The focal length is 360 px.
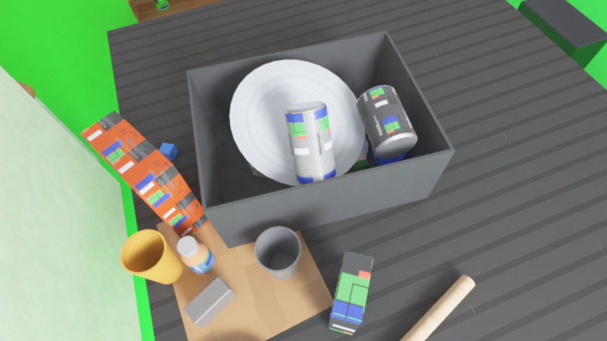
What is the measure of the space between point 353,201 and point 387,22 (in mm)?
601

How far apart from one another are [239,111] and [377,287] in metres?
0.39

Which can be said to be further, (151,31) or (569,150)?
(151,31)

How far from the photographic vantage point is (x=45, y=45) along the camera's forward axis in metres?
2.06

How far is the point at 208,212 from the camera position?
1.730 feet

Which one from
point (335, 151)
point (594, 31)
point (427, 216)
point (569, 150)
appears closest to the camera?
point (335, 151)

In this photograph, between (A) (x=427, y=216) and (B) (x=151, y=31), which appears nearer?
(A) (x=427, y=216)

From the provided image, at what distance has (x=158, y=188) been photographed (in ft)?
1.72

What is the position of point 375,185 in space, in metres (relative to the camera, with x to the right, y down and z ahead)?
(0.122, 0.025, 0.595)

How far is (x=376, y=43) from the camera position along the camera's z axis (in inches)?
28.56

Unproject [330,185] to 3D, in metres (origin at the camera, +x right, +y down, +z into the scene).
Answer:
(0.043, 0.023, 0.553)

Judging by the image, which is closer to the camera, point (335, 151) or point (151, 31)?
point (335, 151)

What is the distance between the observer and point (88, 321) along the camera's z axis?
0.98 metres

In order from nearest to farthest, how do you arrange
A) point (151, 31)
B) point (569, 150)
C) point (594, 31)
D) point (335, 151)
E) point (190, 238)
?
1. point (190, 238)
2. point (335, 151)
3. point (569, 150)
4. point (151, 31)
5. point (594, 31)

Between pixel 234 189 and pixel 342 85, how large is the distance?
0.976 ft

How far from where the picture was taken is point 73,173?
1.19 metres

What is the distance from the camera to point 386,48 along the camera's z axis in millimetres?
720

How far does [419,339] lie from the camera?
0.56m

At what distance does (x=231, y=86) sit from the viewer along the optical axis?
72.7 centimetres

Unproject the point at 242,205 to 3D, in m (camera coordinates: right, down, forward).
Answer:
(-0.091, 0.052, 0.535)

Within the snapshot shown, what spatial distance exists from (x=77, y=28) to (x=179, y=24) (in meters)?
1.56

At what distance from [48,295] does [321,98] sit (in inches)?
31.30

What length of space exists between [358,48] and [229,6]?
509 millimetres
